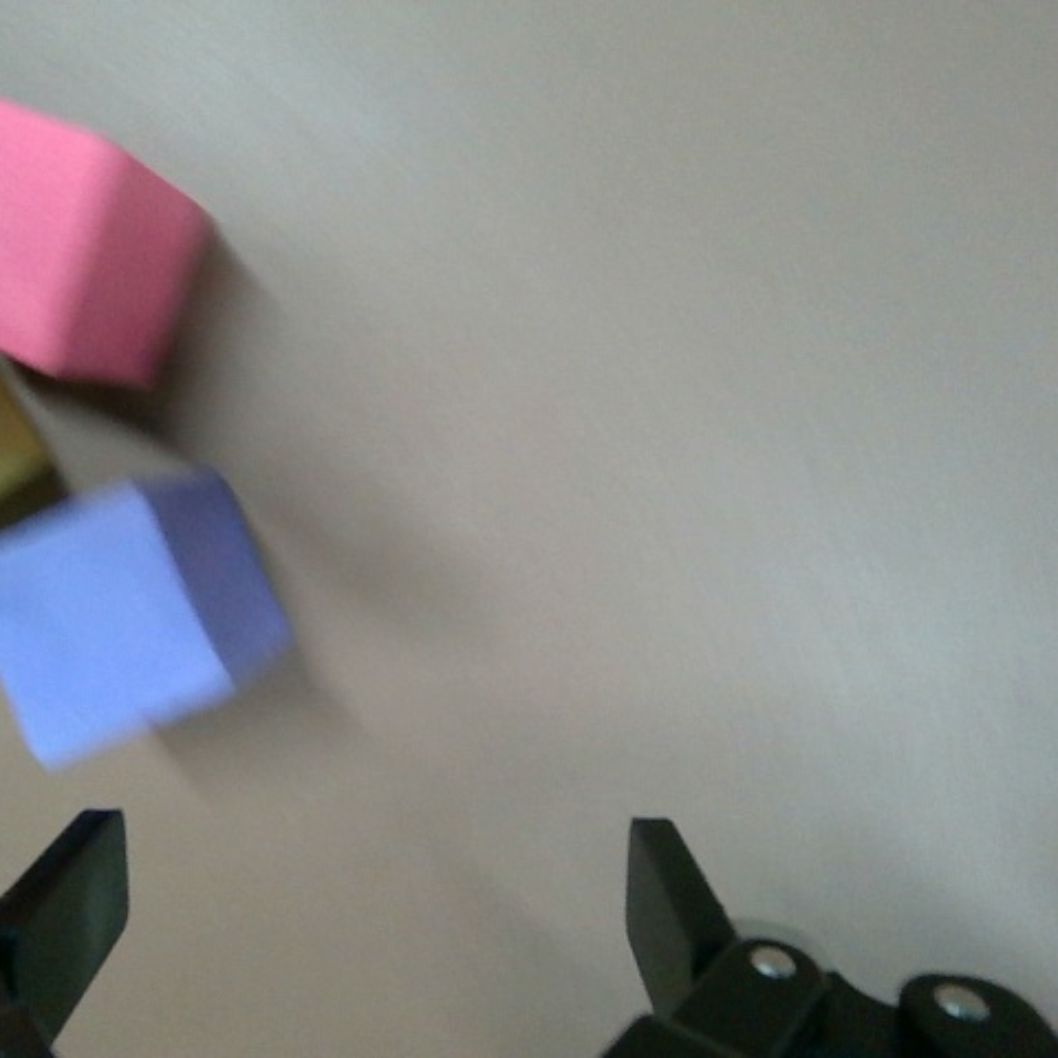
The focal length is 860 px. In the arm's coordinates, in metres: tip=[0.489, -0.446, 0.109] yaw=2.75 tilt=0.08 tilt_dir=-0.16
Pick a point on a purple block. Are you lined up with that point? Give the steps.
Purple block: pixel (124, 611)
Where the gripper would land: (430, 689)
Offset right in the image ~ -0.075 m
Offset up in the image ~ 0.038 m
Image right, in the arm's axes = (cos(yaw), sin(yaw)) = (cos(2.75), sin(2.75)) = (-0.924, 0.382)
Image up, in the arm's axes = (-sin(yaw), cos(yaw)) = (-0.382, -0.924)
Move = offset right * image right + offset up * image up = -0.075 * (-0.924, 0.382) + 0.038 * (-0.382, -0.924) = (0.055, -0.064) m
Goal = tip + move = (0.489, -0.446) + (0.055, -0.064) = (0.544, -0.510) m
Length of the move = sqrt(0.055**2 + (-0.064)**2) = 0.084 m
Lined up (within 0.02 m)? 0.084 >= 0.02, so no
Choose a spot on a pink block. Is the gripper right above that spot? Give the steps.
Pink block: pixel (7, 225)
Where the gripper would land: (430, 689)
Offset right in the image ~ -0.099 m
Offset up in the image ~ 0.137 m
Image right, in the arm's axes = (cos(yaw), sin(yaw)) = (cos(2.75), sin(2.75)) = (-0.924, 0.382)
Image up, in the arm's axes = (-sin(yaw), cos(yaw)) = (-0.382, -0.924)
Move = offset right * image right + offset up * image up = -0.099 * (-0.924, 0.382) + 0.137 * (-0.382, -0.924) = (0.039, -0.164) m
Goal = tip + move = (0.489, -0.446) + (0.039, -0.164) = (0.528, -0.610) m
Length of the move = sqrt(0.039**2 + (-0.164)**2) = 0.169 m
Lined up (within 0.02 m)? 0.169 >= 0.02, so no
